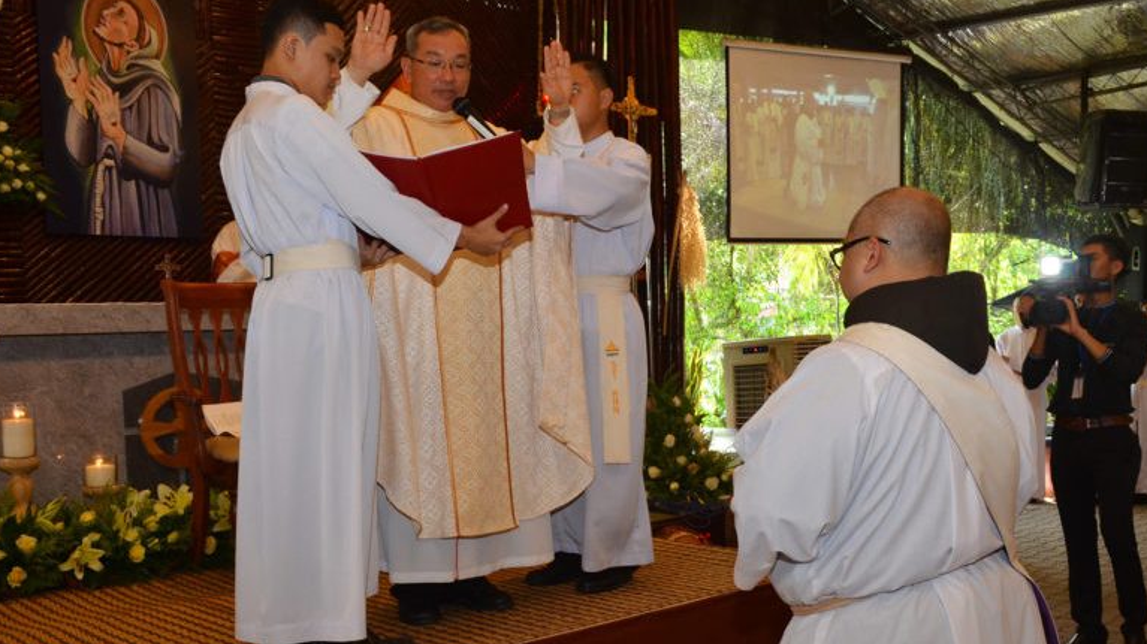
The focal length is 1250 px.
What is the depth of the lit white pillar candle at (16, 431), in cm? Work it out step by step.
Opposite edges: (18, 402), (18, 460)
Physical size ≈ 21.5 cm
Size in pixels = 460 - 402 = 58 px
Depth = focal length * physical size / size in pixels = 1250 * 21.5 / 58 = 463.4 cm
